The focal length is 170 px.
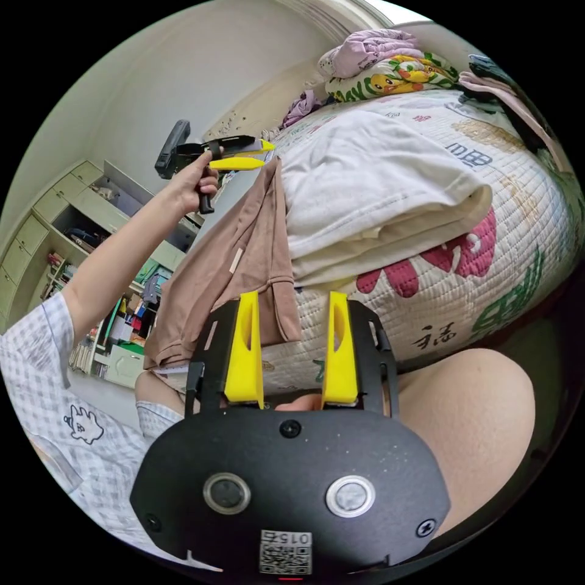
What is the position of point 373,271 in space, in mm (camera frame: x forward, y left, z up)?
(161, -82, 25)

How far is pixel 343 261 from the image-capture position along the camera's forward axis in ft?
0.569

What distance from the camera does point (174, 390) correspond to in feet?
1.546

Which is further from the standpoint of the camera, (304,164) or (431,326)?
(304,164)

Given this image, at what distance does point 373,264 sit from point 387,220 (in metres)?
0.045

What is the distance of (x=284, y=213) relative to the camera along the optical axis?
22.8 cm

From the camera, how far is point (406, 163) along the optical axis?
0.132 metres

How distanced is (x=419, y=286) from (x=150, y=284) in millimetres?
2318

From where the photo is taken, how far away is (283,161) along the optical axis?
1.090 ft

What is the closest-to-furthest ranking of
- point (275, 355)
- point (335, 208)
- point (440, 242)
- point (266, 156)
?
point (440, 242) < point (335, 208) < point (275, 355) < point (266, 156)

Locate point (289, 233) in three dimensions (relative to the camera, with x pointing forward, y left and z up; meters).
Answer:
(0.217, 0.003, 0.082)

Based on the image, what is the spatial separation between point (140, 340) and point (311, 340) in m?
2.935

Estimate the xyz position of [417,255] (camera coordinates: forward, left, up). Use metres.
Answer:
(0.140, -0.123, 0.040)

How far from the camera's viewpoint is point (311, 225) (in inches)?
7.45

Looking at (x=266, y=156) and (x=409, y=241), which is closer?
(x=409, y=241)

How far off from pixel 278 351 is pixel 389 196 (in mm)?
223

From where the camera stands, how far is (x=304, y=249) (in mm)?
189

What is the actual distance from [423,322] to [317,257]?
0.461 ft

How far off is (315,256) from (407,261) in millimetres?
96

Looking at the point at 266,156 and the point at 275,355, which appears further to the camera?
the point at 266,156

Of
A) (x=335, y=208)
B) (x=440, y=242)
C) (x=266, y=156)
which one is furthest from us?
(x=266, y=156)

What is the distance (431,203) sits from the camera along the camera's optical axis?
0.348 ft

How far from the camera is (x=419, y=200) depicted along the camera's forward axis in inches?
4.38
